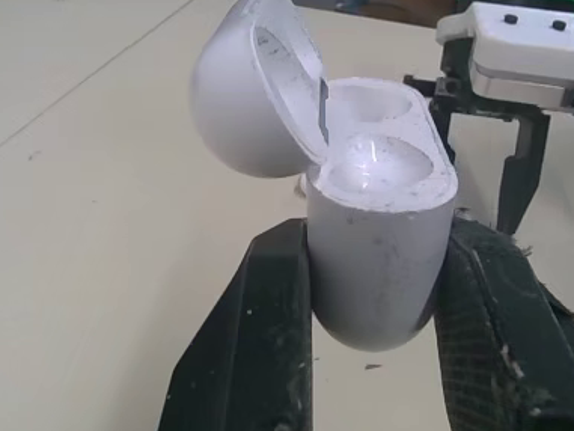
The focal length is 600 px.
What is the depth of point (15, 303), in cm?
23.5
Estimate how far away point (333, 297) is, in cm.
8.2
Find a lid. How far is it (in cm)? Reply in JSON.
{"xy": [256, 76], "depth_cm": 7.3}
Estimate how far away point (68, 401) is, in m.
0.203
